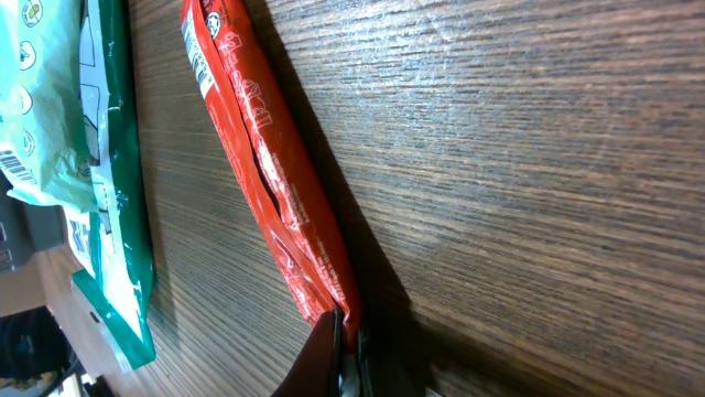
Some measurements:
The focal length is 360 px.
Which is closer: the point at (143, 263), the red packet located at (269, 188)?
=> the red packet located at (269, 188)
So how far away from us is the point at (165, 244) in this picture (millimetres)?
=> roughly 189 mm
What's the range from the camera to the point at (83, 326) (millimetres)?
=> roughly 454 mm
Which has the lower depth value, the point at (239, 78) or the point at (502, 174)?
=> the point at (502, 174)
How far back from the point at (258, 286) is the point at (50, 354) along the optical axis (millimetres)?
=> roughly 1130 mm
